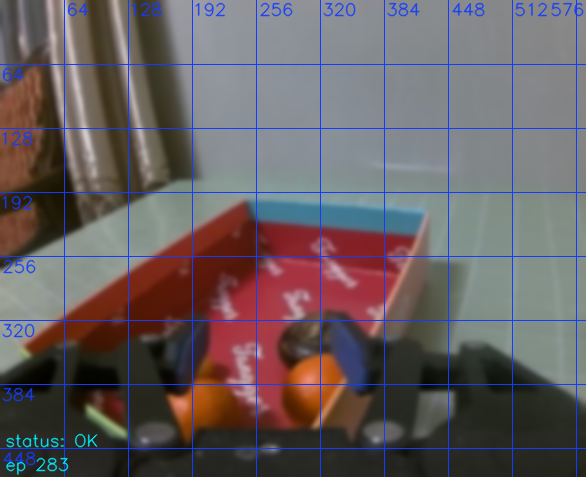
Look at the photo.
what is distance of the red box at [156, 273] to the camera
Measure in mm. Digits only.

262

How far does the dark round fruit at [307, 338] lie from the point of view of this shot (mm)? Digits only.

210

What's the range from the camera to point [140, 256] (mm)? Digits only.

403

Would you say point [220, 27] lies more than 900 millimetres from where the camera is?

no

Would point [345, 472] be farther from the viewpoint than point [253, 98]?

no

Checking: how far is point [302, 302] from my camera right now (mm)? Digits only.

289

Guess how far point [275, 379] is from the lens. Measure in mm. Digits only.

218

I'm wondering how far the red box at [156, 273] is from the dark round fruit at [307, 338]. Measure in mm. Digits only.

121

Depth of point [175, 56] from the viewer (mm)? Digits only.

665

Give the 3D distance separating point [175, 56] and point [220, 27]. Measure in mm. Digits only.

128

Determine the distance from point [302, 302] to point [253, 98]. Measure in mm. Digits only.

435

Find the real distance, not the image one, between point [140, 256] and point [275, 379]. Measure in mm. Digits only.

251

